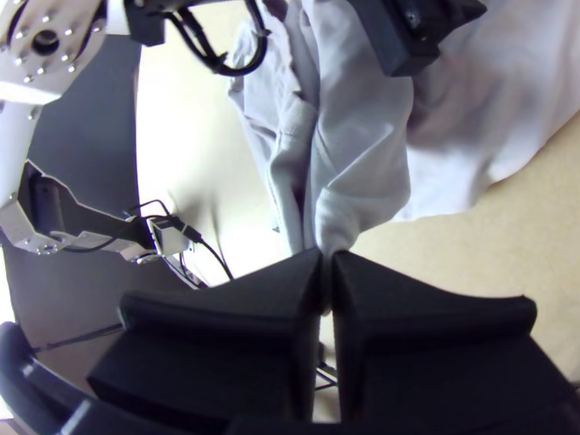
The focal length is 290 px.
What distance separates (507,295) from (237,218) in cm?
35.1

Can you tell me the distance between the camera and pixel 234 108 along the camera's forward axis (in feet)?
1.223

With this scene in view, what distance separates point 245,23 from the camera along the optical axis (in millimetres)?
319

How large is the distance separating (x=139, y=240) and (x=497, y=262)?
22.22 inches

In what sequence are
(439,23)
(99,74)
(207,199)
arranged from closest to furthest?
(439,23) < (207,199) < (99,74)

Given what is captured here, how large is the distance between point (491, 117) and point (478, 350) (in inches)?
7.16

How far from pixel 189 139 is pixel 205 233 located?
0.537 feet

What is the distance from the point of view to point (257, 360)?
40 millimetres

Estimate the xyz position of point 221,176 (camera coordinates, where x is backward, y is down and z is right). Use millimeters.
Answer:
(-427, -59, -103)

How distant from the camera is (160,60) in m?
0.518

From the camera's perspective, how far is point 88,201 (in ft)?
4.544

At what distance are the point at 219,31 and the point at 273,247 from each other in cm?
32.2

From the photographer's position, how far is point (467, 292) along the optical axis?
22.1 centimetres

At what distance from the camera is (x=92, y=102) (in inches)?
49.57

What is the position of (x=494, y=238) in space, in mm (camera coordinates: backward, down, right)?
(-195, 22, 163)

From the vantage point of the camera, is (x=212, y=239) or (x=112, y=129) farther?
(x=112, y=129)

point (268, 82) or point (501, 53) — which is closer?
point (501, 53)

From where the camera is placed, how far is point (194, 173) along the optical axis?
48.2 centimetres

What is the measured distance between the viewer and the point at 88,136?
4.262ft

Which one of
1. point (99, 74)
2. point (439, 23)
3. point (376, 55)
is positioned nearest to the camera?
point (439, 23)

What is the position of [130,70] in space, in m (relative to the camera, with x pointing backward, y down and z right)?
(-1.344, -0.790, -0.951)

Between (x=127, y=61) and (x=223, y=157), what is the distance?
1.460 m

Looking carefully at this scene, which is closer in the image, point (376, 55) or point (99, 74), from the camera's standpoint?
point (376, 55)
